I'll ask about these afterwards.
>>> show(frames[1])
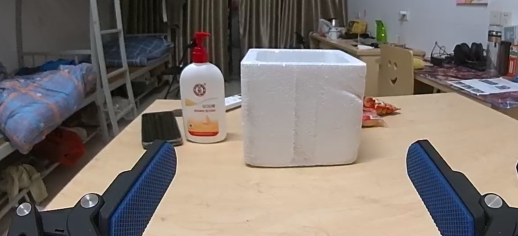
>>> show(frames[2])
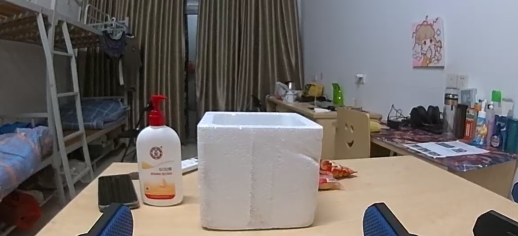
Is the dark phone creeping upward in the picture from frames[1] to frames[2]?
no
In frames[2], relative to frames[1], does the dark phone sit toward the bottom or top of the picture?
bottom
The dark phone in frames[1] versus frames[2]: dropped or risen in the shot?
risen
